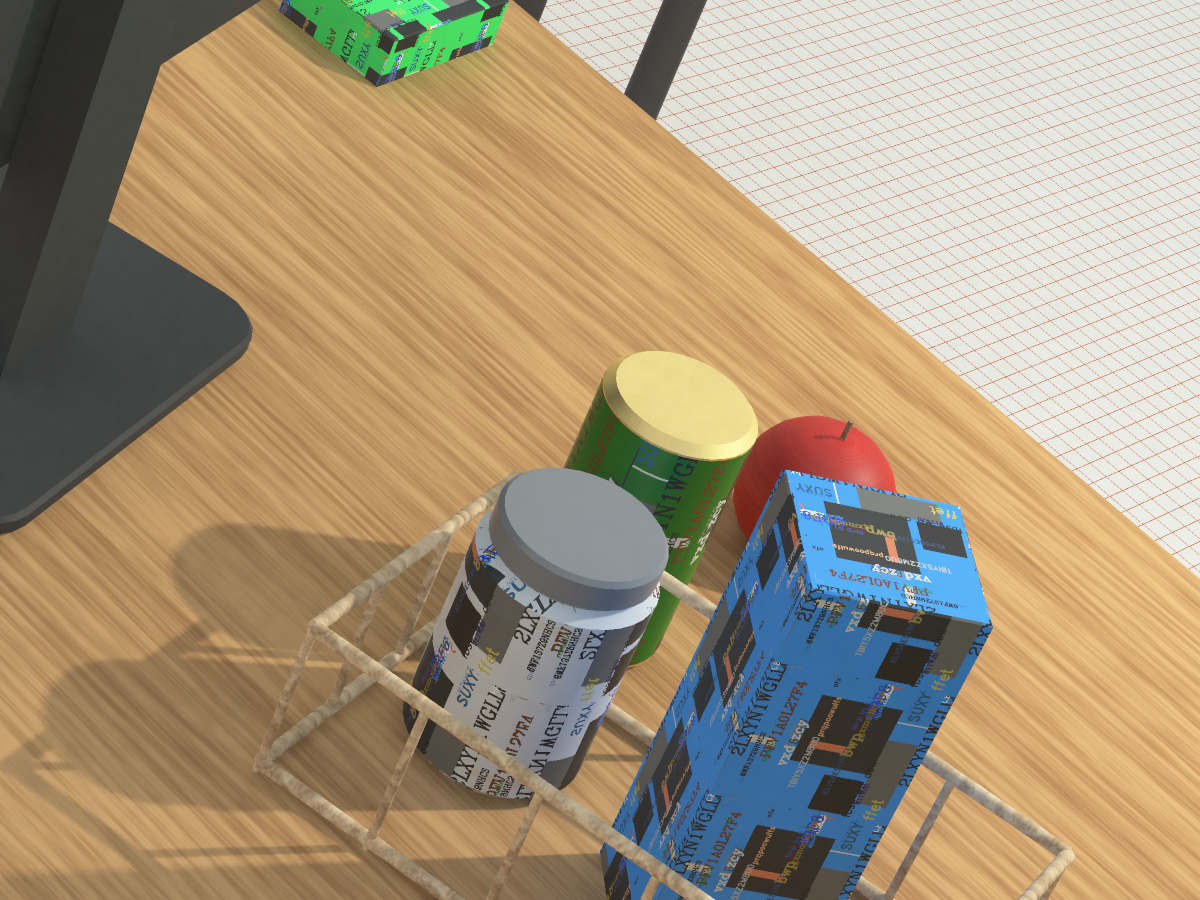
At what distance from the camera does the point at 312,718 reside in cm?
158.1

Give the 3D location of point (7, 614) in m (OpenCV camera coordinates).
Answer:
(-0.229, 0.063, 1.577)

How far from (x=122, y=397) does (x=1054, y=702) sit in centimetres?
42.2

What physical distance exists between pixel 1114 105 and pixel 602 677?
2064 mm

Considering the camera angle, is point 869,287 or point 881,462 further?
point 869,287

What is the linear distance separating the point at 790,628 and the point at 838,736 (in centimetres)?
5.7

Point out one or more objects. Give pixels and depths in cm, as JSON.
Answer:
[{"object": "jar", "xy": [540, 627], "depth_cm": 153.4}]

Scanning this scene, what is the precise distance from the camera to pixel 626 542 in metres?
1.55

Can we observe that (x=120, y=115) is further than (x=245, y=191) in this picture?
No

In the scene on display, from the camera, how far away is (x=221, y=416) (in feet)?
5.65

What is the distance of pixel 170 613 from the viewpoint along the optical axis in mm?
1611

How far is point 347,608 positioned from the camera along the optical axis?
5.014 ft

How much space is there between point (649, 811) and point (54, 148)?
0.35m

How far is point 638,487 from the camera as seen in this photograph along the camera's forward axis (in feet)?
5.30

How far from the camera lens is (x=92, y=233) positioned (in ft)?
5.49

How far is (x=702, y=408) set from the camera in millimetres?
1627

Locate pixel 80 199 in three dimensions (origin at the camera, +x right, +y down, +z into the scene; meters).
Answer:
(-0.208, -0.100, 1.638)

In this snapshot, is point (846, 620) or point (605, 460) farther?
point (605, 460)
